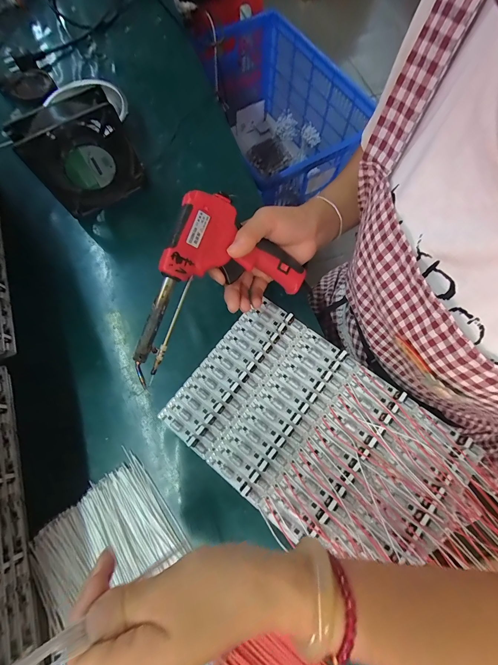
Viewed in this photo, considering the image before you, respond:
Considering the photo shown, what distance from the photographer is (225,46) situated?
36.03 inches

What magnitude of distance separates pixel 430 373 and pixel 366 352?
0.170 m

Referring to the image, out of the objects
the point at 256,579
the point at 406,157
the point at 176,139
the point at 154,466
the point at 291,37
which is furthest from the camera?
the point at 291,37

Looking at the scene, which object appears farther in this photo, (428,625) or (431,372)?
(431,372)

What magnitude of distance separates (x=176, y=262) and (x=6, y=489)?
0.291m

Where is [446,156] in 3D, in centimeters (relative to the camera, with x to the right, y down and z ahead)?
(13.0, -11.6, 19.4)

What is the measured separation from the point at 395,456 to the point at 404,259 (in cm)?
21.0

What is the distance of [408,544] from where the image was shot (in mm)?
281

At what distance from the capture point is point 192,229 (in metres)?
0.271

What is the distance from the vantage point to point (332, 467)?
1.034 feet

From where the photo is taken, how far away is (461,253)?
7.57 inches

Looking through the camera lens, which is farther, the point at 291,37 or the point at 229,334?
the point at 291,37

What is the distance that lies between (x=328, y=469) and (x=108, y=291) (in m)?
0.351

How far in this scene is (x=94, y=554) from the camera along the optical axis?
0.291 meters

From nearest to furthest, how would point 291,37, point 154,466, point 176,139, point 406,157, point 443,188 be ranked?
point 443,188 < point 406,157 < point 154,466 < point 176,139 < point 291,37

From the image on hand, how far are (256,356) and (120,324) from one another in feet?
0.597

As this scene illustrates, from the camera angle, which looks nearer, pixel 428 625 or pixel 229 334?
pixel 428 625

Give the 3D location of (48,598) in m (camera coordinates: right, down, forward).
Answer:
(-0.198, 0.263, 0.291)

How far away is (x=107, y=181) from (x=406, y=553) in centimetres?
55.5

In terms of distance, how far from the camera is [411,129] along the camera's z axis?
21.8 cm

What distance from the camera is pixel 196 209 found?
0.882 ft

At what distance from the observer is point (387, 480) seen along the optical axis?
306mm

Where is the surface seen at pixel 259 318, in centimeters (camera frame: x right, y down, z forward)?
(1.4, -1.7, 36.9)
